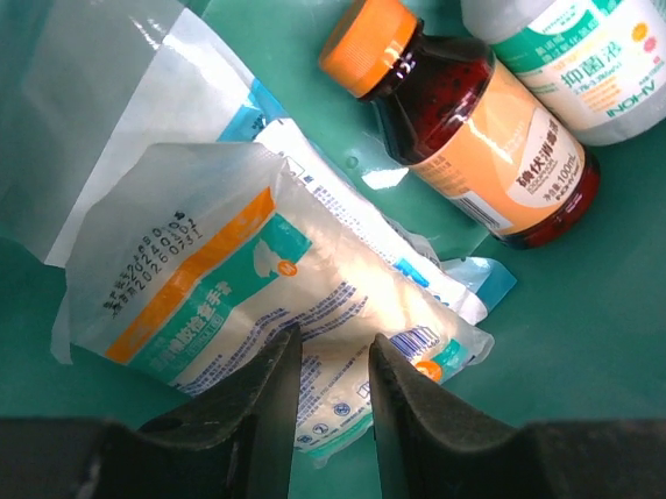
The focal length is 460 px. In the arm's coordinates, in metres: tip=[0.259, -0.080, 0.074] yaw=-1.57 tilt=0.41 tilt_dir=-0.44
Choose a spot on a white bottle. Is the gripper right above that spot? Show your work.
White bottle: pixel (611, 64)
Spot straight below the gripper: (333, 340)
Error right in the picture ~ 0.085 m
Error up in the picture ~ 0.080 m
Picture right, in the arm's axes = (cos(yaw), sin(yaw)) = (cos(-1.57), sin(-1.57)) = (0.001, -1.000)
Picture up, in the arm's axes = (-sin(yaw), cos(yaw)) = (1.000, 0.001)
Move = error right * picture right + error up * picture up = 0.085 * (0.001, -1.000) + 0.080 * (1.000, 0.001) = (0.080, -0.085) m
New position = tip + move = (0.259, -0.080) + (0.080, -0.085) = (0.339, -0.165) m
Length of the move = sqrt(0.080**2 + (-0.085)**2) = 0.117 m
Lined up (within 0.02 m)? 0.117 >= 0.02, so no
